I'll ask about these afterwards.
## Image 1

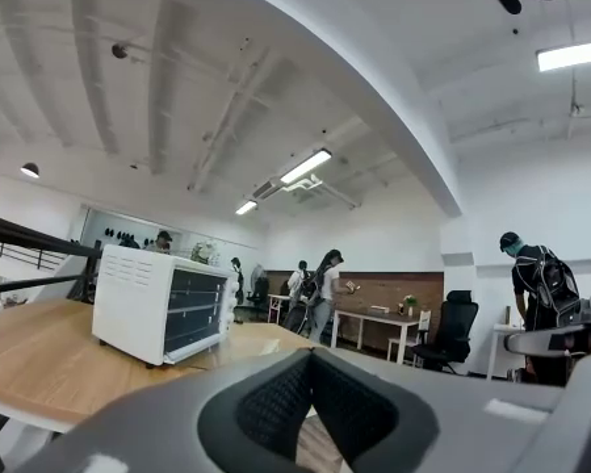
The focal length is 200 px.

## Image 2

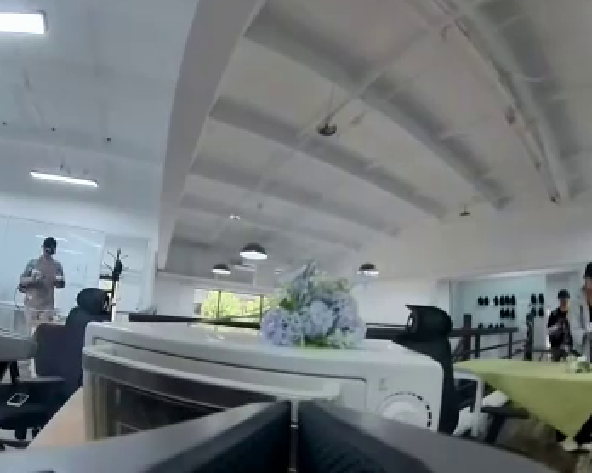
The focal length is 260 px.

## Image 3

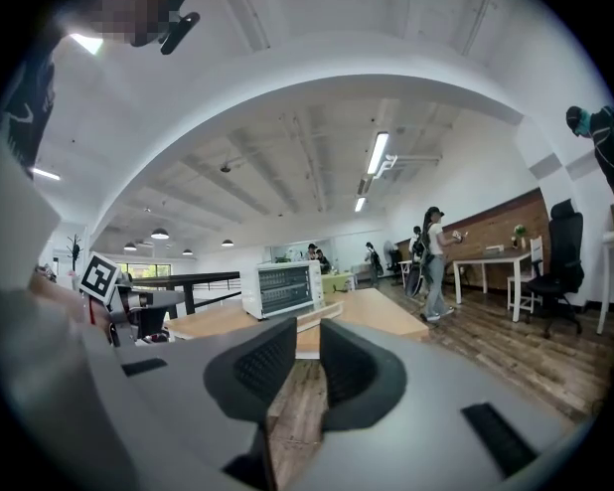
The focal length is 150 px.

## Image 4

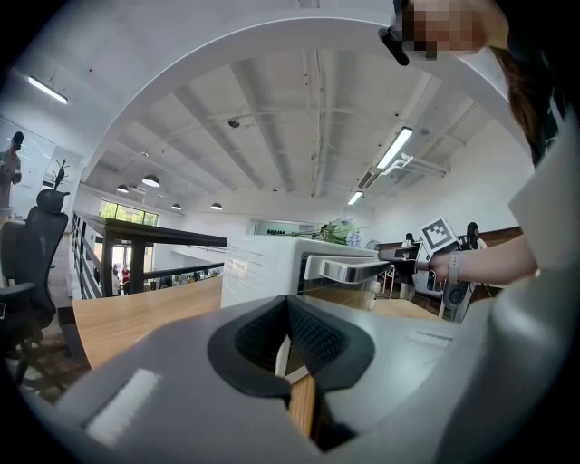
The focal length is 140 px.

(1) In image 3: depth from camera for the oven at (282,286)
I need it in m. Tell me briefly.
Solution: I'd say 0.77 meters.
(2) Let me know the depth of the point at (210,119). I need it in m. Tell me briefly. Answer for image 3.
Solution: Somewhere near 0.83 meters.
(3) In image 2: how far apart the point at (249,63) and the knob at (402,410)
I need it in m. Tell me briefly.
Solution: ~3.41 meters
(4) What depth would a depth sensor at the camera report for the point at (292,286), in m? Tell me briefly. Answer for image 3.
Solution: Close to 0.81 meters.
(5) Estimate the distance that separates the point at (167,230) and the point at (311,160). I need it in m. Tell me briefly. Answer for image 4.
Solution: My estimate is 3.85 meters.
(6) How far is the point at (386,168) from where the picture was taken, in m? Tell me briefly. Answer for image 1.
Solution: The depth is 3.28 meters.
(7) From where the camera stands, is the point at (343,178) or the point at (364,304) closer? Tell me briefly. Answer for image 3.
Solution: It's the point at (364,304).
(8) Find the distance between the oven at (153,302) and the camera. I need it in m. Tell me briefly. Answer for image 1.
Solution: Estimated at 0.38 meters.
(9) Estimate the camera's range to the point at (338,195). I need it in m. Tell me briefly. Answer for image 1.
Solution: The point at (338,195) sits about 3.65 meters away.
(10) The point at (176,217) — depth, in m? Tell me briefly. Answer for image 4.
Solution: Around 6.34 meters.
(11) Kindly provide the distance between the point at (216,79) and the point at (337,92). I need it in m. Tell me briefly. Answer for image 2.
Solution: I get 2.27 meters.
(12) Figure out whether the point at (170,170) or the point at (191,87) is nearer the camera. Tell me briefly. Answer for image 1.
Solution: the point at (191,87)
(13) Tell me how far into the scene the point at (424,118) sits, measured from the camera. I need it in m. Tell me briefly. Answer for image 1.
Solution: Close to 1.57 meters.
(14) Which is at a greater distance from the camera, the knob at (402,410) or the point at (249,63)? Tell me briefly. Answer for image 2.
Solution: I'd go with the point at (249,63).
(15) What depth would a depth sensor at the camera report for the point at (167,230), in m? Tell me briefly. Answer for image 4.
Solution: Depth: 0.59 meters.
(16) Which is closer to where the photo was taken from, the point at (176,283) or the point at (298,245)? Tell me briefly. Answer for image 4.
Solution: Pretty sure it's the point at (298,245).
